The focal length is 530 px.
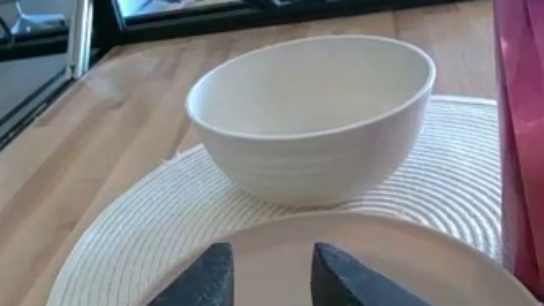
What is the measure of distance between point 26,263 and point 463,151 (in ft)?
0.976

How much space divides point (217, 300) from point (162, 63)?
0.577 meters

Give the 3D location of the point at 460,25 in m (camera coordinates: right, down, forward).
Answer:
(0.198, -0.134, 0.580)

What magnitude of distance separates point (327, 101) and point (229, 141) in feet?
0.423

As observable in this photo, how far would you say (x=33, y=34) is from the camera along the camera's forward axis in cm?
77.6

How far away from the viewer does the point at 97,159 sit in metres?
0.438

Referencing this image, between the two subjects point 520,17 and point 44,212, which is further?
point 44,212

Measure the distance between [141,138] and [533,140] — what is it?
1.103 feet

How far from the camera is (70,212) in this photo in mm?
373

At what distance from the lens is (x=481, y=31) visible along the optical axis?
550mm

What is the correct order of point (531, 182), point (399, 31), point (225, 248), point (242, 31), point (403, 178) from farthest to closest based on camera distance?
point (242, 31) > point (399, 31) > point (403, 178) > point (531, 182) > point (225, 248)

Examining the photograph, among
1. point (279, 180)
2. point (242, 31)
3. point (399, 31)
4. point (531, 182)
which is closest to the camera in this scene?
point (531, 182)

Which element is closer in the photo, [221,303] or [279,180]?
[221,303]

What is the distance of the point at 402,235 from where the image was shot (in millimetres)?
275

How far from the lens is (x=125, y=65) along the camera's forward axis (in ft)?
2.118

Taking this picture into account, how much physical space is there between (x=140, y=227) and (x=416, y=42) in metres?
0.353

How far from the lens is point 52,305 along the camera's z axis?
28.7cm

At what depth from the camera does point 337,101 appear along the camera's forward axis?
38.8 cm

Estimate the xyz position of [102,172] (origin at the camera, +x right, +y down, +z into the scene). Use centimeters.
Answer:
(-13.8, 1.6, 42.0)

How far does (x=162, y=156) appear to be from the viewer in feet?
1.396

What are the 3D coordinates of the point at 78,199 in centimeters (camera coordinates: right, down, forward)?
(-14.6, 3.5, 38.7)

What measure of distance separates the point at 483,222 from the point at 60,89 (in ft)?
1.630

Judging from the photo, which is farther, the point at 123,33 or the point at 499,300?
the point at 123,33
